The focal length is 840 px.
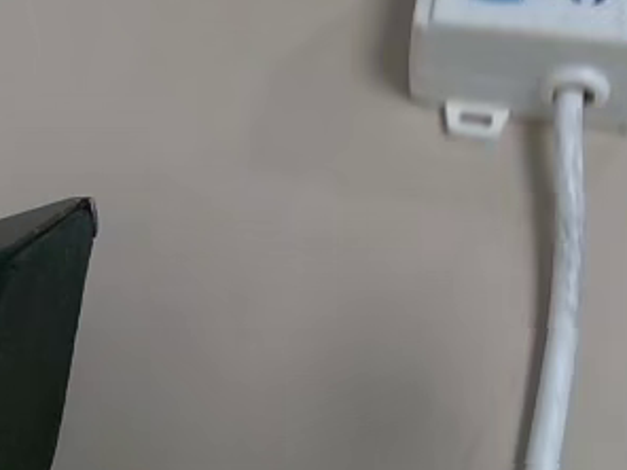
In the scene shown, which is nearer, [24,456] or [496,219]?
[24,456]

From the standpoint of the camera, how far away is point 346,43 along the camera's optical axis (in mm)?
235

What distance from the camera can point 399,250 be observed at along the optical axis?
206 mm

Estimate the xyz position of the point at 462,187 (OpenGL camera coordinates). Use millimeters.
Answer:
(38, 12, -214)

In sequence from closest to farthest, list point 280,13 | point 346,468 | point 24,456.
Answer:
1. point 24,456
2. point 346,468
3. point 280,13

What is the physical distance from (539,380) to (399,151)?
0.07 m

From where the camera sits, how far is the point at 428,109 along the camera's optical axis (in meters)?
0.23

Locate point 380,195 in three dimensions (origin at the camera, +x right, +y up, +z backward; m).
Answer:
(0.017, 0.010, -0.213)

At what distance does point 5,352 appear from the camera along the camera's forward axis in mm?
73

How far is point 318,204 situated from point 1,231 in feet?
0.43

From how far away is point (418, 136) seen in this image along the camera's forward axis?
22.1 centimetres

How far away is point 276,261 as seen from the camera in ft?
0.67

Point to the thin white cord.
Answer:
[556, 327]

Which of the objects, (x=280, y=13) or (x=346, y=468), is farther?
(x=280, y=13)

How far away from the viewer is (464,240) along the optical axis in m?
0.21

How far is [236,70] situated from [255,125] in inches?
0.77

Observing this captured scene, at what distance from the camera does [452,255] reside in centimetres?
20.5
